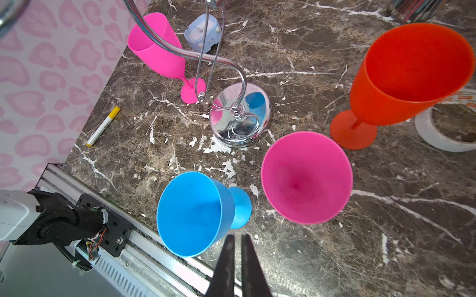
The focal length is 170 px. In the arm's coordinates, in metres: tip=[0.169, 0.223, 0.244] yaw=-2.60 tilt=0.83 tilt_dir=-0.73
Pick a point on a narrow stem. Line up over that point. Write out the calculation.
Narrow stem: at (354, 127)
Where the gripper would land: (273, 218)
Error right in the picture ≈ 0.155 m
Error up in the picture ≈ 0.146 m
Picture right, in the arm's axes = (cos(yaw), sin(yaw)) = (cos(-2.60), sin(-2.60)) = (-0.857, -0.516)
Picture up, in the arm's axes = (-sin(yaw), cos(yaw)) = (0.516, -0.857)
Move = error right × picture right + error up × picture up = 0.155 × (-0.857, -0.516) + 0.146 × (0.516, -0.857) = (-0.057, -0.205) m
Goal = tip + move = (0.169, 0.223) + (-0.057, -0.205) = (0.112, 0.018) m
Length of the move = √((-0.057)² + (-0.205)²) = 0.213 m
Lined up to begin with (within 0.02 m)? 0.213 ≥ 0.02, so no
